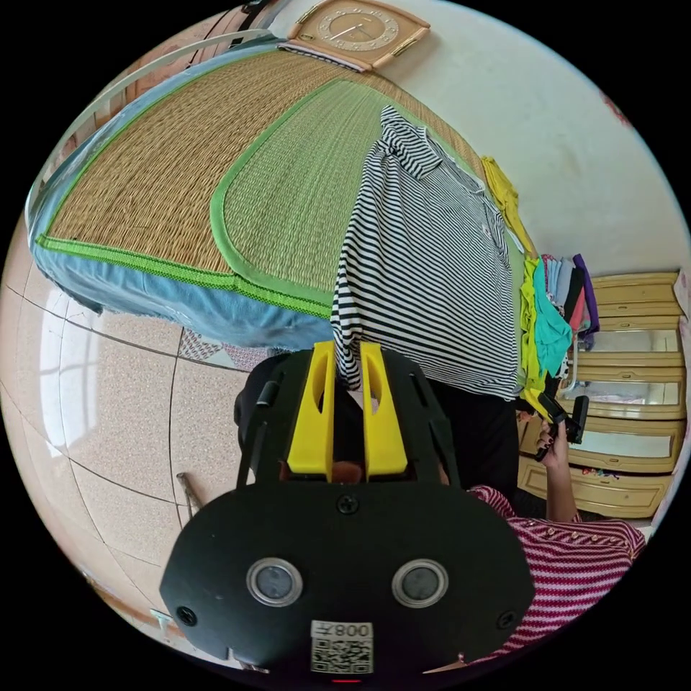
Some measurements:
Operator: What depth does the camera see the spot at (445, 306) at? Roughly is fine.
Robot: 40 cm
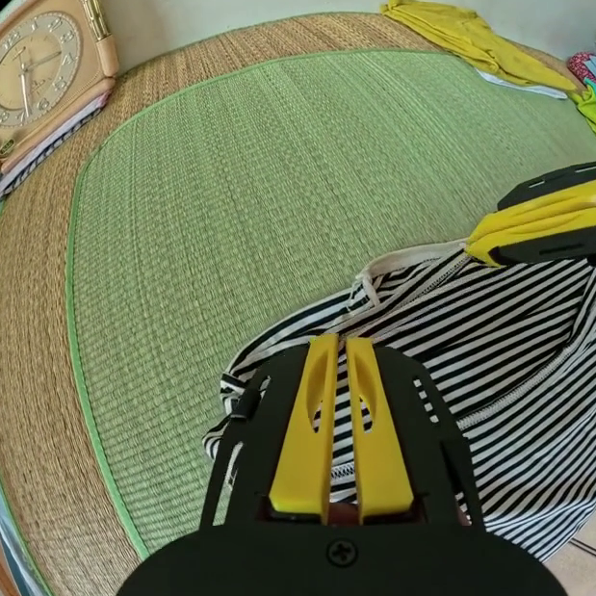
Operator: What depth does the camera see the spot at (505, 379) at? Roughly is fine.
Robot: 22 cm
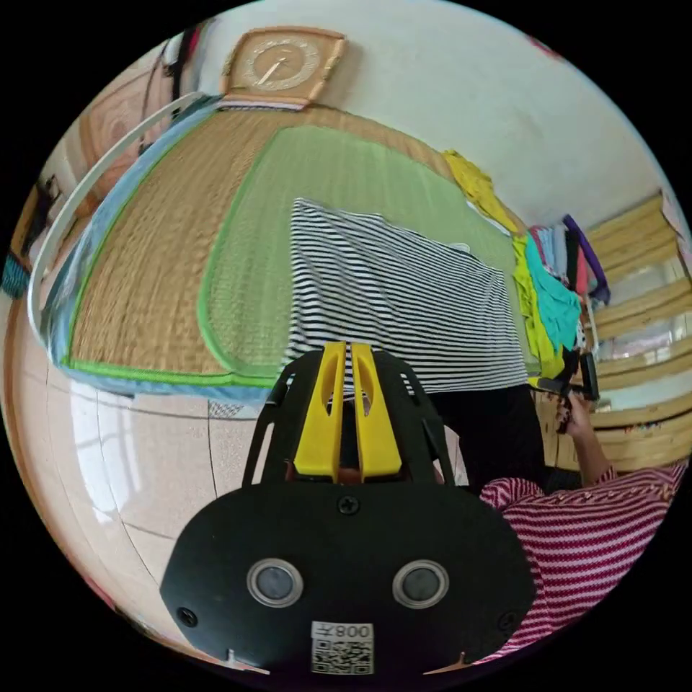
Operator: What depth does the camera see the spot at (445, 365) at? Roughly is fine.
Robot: 45 cm
